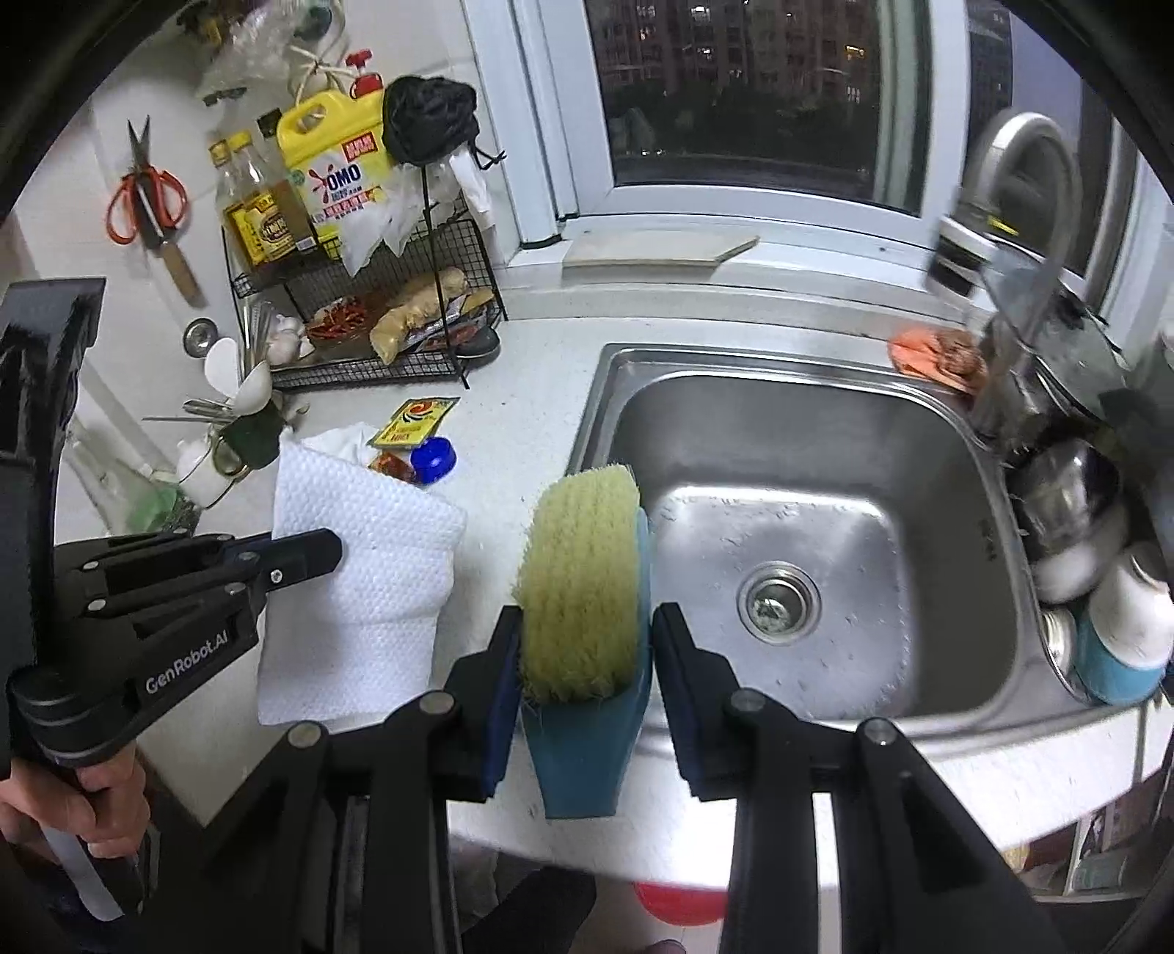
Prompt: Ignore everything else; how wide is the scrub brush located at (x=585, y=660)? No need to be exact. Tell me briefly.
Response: Probably around 29 millimeters.

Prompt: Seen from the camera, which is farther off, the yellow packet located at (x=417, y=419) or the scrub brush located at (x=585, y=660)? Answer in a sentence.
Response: It would be the yellow packet.

